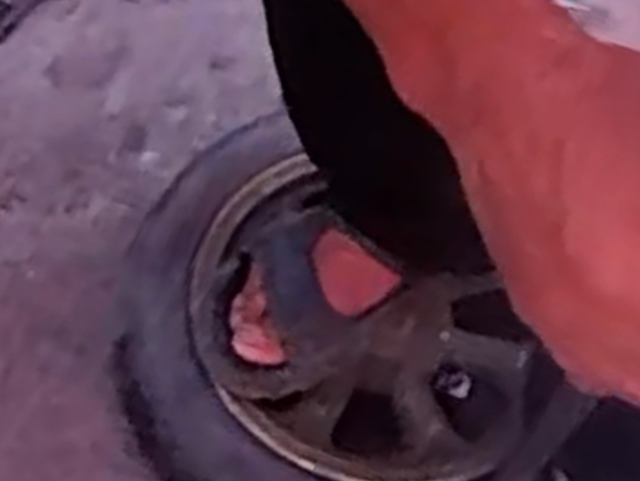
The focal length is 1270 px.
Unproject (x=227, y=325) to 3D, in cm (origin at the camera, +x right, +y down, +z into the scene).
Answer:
(-6.6, 6.1, 90.2)

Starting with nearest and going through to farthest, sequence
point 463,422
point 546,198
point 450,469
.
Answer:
point 546,198 < point 450,469 < point 463,422

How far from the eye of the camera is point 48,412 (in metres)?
0.94

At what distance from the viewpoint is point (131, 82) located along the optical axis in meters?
1.13

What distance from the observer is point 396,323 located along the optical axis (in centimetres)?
90.9

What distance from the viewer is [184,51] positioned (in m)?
1.14

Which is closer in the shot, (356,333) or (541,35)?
(541,35)

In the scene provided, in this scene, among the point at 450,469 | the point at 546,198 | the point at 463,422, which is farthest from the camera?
the point at 463,422

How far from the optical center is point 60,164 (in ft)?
3.53

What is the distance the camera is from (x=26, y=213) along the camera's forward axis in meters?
1.04

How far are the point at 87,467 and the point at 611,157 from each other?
62.1cm

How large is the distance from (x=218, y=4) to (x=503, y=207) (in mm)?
794

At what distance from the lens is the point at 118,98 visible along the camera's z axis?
111.4 centimetres

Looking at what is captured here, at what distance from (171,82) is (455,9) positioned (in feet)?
2.43

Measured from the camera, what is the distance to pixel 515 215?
0.41 metres

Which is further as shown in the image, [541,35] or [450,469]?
[450,469]

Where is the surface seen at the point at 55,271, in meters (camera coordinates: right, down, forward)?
(-0.214, 0.025, 1.013)

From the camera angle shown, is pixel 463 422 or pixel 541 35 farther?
pixel 463 422

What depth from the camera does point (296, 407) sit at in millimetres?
901

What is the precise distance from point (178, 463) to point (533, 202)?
57.4 cm

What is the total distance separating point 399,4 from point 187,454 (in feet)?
1.85

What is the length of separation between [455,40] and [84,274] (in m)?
0.65

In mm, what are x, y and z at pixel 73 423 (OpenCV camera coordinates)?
(-185, 138, 938)
